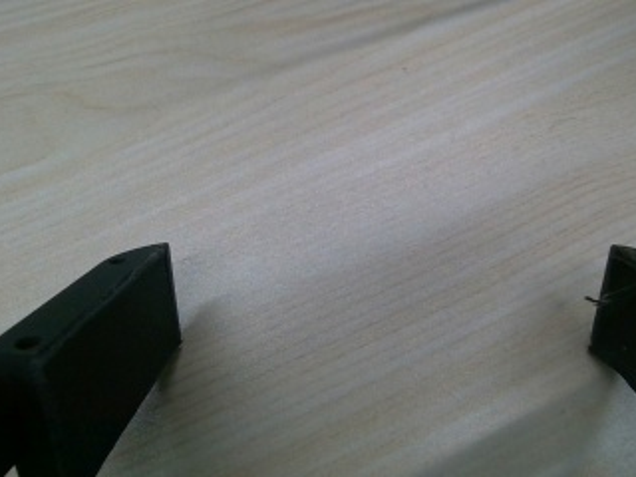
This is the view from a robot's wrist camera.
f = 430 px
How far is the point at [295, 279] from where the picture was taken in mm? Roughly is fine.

106 mm.

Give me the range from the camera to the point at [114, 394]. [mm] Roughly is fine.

71 mm.

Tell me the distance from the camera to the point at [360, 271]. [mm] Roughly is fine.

105 mm.

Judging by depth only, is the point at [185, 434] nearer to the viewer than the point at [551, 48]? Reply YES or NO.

YES.

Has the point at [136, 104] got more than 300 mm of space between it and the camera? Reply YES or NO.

NO.

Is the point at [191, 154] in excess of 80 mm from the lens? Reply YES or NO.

YES.

